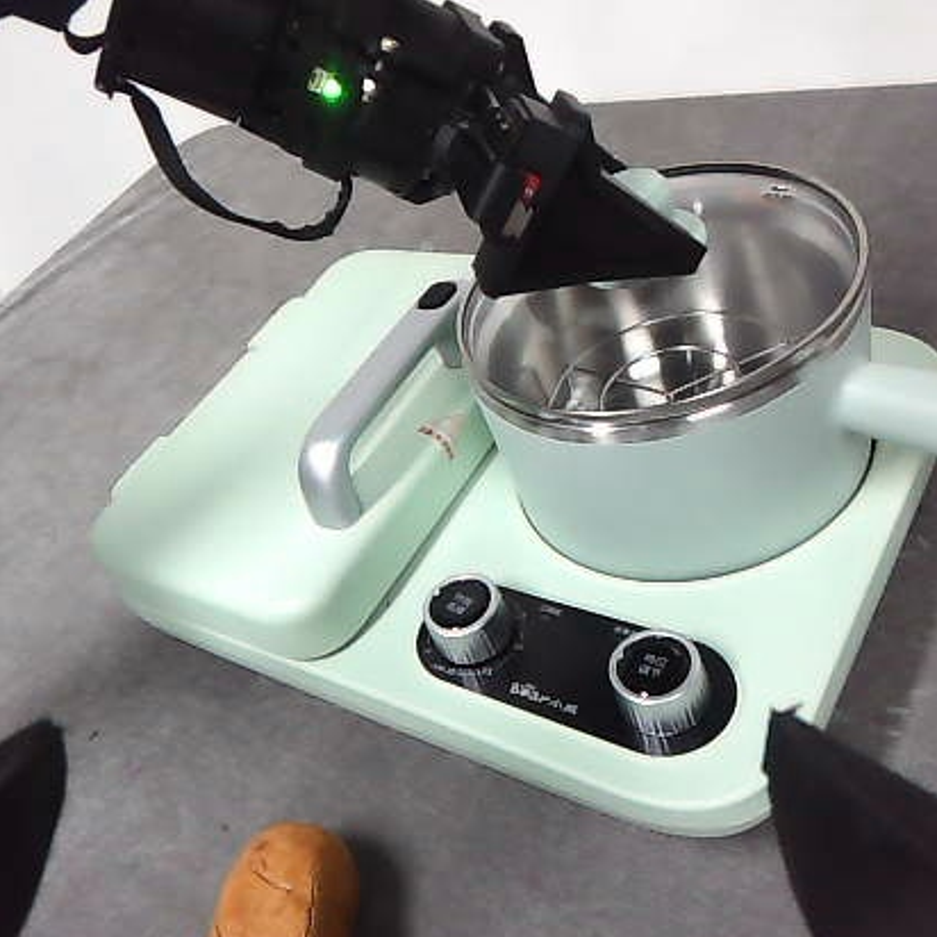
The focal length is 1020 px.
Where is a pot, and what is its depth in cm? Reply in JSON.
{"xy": [685, 421], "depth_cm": 35.1}
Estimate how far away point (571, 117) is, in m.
0.346
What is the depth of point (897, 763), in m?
0.386
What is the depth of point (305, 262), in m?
0.814
